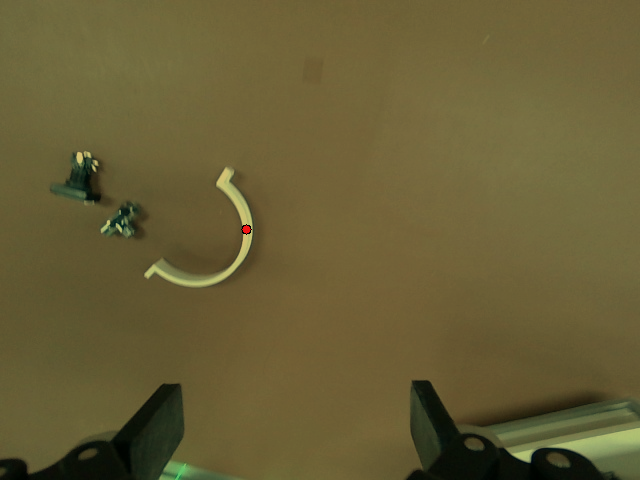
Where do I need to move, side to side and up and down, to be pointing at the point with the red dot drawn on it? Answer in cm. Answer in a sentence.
The gripper is lined up with the point with the red dot drawn on it once it moves 9.4 cm to the left and 5.0 cm up.
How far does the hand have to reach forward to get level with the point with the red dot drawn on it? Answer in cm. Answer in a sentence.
The fingertips would draw level with the point with the red dot drawn on it after a forward move of 36.9 cm.
